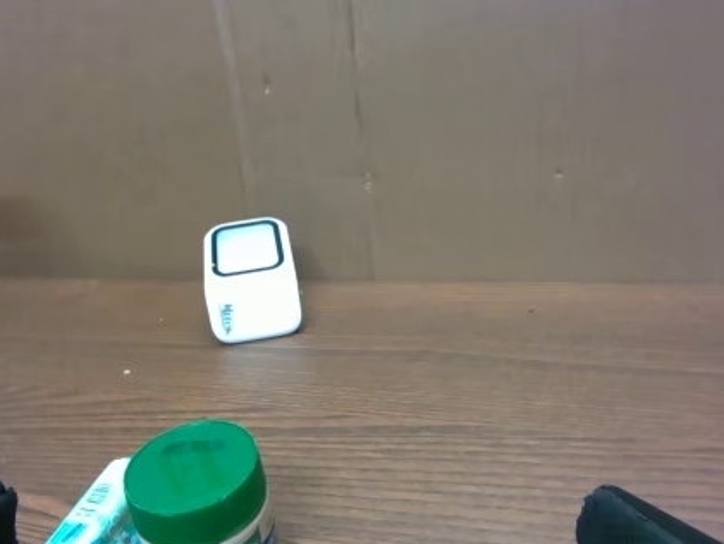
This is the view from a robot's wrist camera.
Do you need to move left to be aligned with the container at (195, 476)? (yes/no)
yes

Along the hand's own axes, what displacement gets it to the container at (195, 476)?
0.057 m to the left / 0.108 m down / 0.131 m forward

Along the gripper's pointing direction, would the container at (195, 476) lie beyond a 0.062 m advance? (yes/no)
yes

